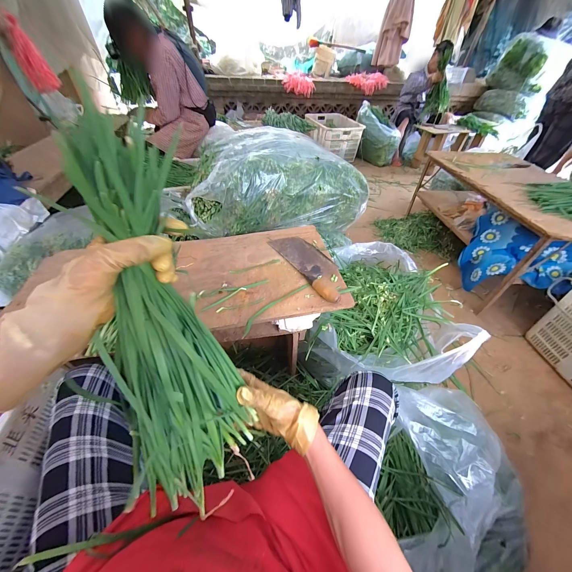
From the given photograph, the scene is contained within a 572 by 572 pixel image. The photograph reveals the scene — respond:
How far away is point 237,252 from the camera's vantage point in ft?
2.34

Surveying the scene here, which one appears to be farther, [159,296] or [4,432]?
[4,432]

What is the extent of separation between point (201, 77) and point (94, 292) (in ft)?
6.31

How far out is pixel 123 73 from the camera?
1506mm

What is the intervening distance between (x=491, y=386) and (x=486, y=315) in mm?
422

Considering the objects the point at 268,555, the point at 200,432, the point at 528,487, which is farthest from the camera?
the point at 528,487

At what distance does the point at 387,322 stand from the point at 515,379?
72.5 centimetres

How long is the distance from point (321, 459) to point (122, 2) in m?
2.17

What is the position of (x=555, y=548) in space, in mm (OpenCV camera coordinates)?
(745, 725, 667)

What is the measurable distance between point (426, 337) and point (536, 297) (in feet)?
3.66

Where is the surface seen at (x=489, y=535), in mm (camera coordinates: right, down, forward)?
(500, 612, 594)

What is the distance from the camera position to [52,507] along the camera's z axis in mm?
334

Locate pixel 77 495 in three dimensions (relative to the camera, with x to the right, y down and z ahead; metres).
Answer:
(-0.298, 0.299, 0.344)

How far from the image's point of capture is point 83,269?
0.21m

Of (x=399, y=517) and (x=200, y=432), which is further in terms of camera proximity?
(x=399, y=517)

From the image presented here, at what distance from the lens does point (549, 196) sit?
102.2 cm

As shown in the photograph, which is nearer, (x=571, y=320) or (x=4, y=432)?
(x=4, y=432)

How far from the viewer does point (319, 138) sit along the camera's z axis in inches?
97.97

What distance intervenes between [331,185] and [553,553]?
1.24 meters

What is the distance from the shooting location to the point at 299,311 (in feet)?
1.79

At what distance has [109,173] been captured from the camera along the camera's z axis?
209 mm

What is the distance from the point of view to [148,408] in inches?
10.35

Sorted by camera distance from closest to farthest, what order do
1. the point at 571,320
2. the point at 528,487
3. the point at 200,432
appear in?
1. the point at 200,432
2. the point at 528,487
3. the point at 571,320
